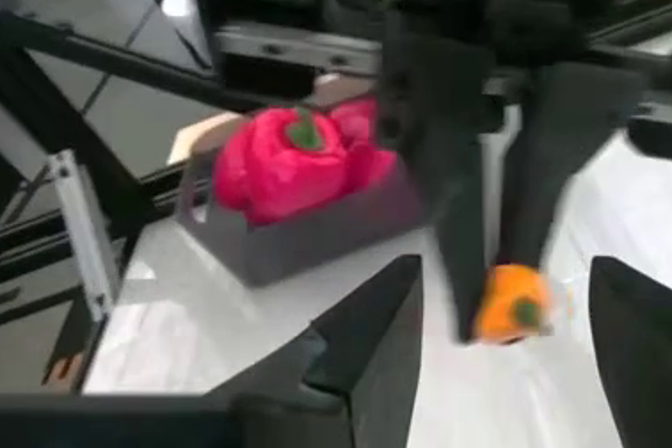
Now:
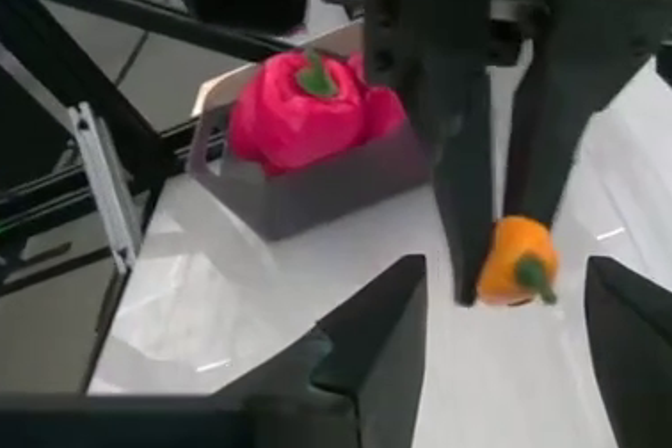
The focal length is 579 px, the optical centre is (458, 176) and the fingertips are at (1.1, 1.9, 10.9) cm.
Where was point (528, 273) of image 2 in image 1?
[523, 312]
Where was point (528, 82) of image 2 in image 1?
[517, 148]
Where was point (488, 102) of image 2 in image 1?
[480, 164]
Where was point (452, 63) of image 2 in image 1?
[453, 131]
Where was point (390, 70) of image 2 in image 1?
[397, 136]
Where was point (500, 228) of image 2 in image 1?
[493, 274]
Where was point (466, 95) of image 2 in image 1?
[465, 159]
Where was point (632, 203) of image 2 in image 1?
[596, 248]
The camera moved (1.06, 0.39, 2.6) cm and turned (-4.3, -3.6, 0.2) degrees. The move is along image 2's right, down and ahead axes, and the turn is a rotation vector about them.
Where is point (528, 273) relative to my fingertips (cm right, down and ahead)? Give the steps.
Same point in image 1: (523, 312)
Lens distortion: small
Without the rotation = (523, 312) rotated by (4.3, 3.6, -0.2) degrees = (559, 268)
Parallax in x = 559 − 528 = 31 px
Pixels from centre = 559 − 458 = 101 px
Depth = (focal length × move right − pixels from centre × move ahead) ÷ parallax = (579 × 1.06 − 101 × 2.6) ÷ 31 = (613.74 − 262.6) ÷ 31 = 351.14 ÷ 31 = 11.3 cm
Right of the camera = (x − centre x) × depth ÷ focal length = (528 − 458) × 11.3 ÷ 579 = 1.4 cm
Down from the camera = (y − centre y) × depth ÷ focal length = (273 − 176) × 11.3 ÷ 579 = 1.9 cm
From the fingertips = (right, down, depth) − fingertips = (1.4, 1.9, 11.3) − (1.1, 1.9, 10.9) = (0.3, 0.0, 0.4) cm
Between the fingers? yes
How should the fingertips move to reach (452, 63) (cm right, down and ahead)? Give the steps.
Same point in image 1: (453, 131)
Lens distortion: small
Without the rotation = (453, 131) rotated by (4.3, 3.6, -0.2) degrees = (489, 87)
Parallax in x = 489 − 452 = 37 px
Pixels from centre = 489 − 458 = 31 px
Depth = (focal length × move right − pixels from centre × move ahead) ÷ parallax = (579 × 1.06 − 31 × 2.6) ÷ 37 = (613.74 − 80.6) ÷ 37 = 533.14 ÷ 37 = 14.4 cm
Right of the camera = (x − centre x) × depth ÷ focal length = (452 − 458) × 14.4 ÷ 579 = -0.1 cm
Down from the camera = (y − centre y) × depth ÷ focal length = (63 − 176) × 14.4 ÷ 579 = -2.8 cm
From the fingertips = (right, down, depth) − fingertips = (-0.1, -2.8, 14.4) − (1.1, 1.9, 10.9) = (-1.2, -4.7, 3.5) cm
Between the fingers? no
